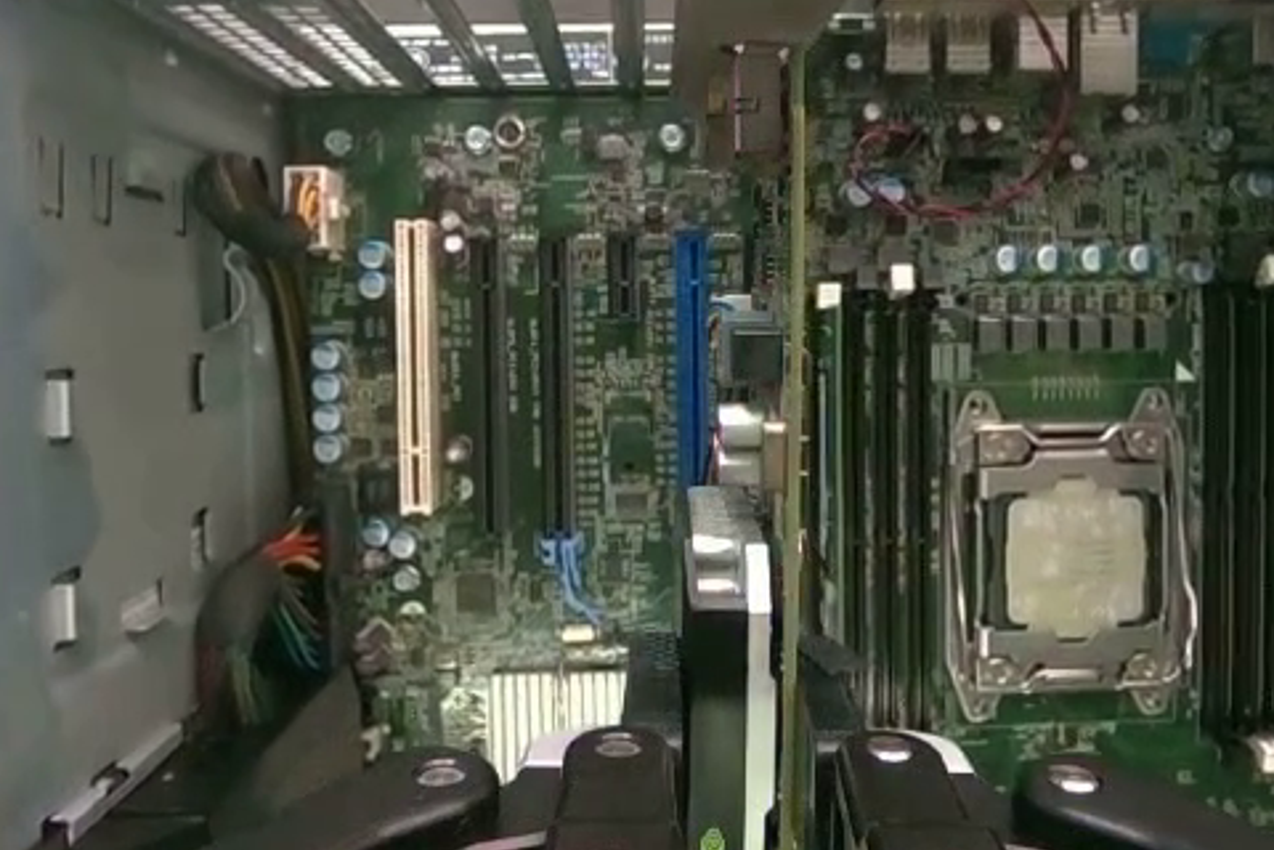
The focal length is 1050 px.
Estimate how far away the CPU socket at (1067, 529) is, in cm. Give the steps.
True size ≈ 8.4 cm
Endpoints: (1066, 419), (1070, 690)
Size in pixels = √((1070 - 1066)² + (690 - 419)²) = 271 px
Depth = focal length · true size / size in pixels = 1050 · 8.4 / 271 = 32.5 cm
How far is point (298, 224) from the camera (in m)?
0.272
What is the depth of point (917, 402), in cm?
31.9
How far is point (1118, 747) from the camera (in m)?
0.327
